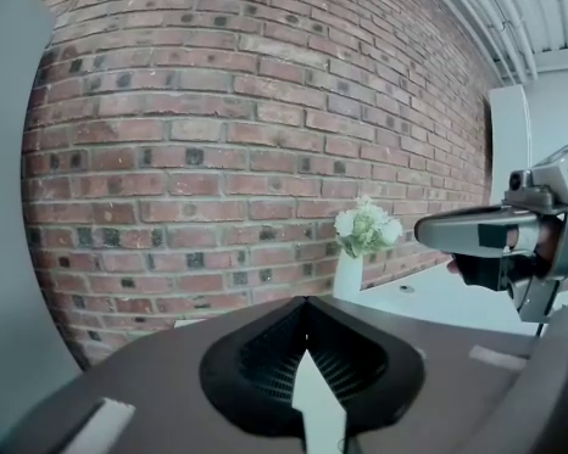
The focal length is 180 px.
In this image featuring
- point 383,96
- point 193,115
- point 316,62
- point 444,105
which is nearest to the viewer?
point 193,115

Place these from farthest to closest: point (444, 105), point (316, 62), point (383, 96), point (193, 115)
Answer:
point (444, 105) > point (383, 96) > point (316, 62) > point (193, 115)

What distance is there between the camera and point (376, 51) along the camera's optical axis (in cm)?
41.2

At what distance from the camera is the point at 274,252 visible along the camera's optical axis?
18.78 inches

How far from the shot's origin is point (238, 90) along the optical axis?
35.4 centimetres

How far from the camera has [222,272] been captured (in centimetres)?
44.8

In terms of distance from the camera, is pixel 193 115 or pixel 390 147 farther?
pixel 390 147

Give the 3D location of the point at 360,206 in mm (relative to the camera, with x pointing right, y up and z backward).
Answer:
(191, 51, -432)

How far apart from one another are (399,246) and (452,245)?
0.60 metres

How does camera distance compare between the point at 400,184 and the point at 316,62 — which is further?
the point at 400,184

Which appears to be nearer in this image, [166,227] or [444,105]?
[166,227]

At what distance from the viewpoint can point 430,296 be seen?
51.9 centimetres

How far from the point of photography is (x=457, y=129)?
62.9cm

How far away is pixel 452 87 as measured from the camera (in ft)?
1.84

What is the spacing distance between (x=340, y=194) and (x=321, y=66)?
36.9 cm

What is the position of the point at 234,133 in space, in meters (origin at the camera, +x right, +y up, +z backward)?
(-0.115, 0.208, -0.379)

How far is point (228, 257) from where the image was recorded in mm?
444

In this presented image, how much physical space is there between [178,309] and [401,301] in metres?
0.66

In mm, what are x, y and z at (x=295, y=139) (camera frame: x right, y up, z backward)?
(25, 216, -420)

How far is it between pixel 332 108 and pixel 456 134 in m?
0.80

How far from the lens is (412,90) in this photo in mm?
490

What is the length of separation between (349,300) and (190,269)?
419 millimetres

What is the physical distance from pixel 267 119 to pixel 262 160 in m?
0.10
